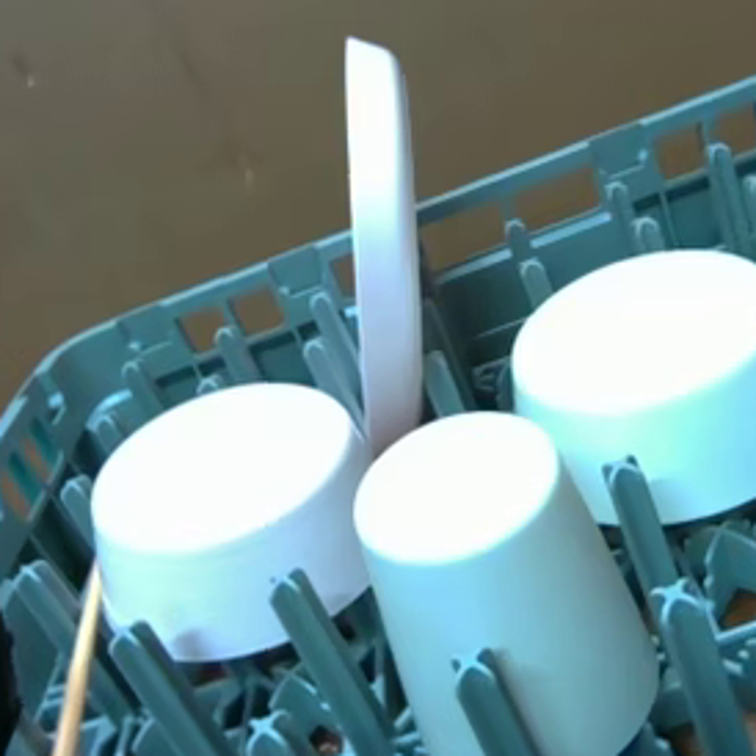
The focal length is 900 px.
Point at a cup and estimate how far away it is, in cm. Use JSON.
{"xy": [495, 578], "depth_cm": 21.3}
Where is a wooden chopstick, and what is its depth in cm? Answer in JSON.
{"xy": [92, 597], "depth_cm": 33.7}
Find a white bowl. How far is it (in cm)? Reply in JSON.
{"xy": [660, 354], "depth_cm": 29.1}
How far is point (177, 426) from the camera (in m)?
0.353
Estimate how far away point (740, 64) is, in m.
0.564
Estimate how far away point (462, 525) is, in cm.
21.6
